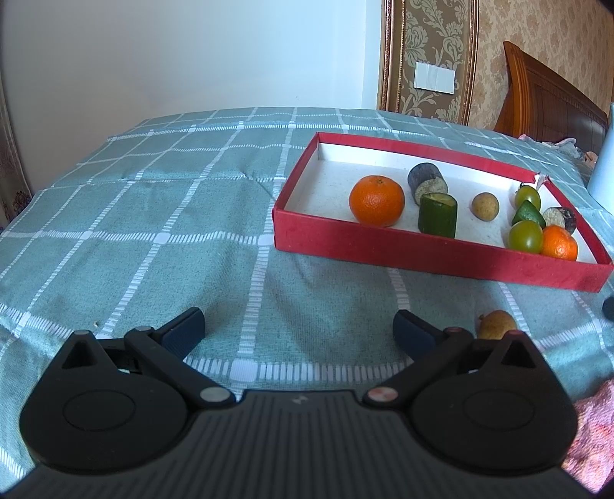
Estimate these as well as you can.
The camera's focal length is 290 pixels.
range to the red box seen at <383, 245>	7.0 inches
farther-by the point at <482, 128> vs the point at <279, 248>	30.1 inches
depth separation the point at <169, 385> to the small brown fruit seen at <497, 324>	2.5 inches
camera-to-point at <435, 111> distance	32.5 inches
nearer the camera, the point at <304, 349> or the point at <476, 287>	the point at <304, 349>
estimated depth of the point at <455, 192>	11.1 inches
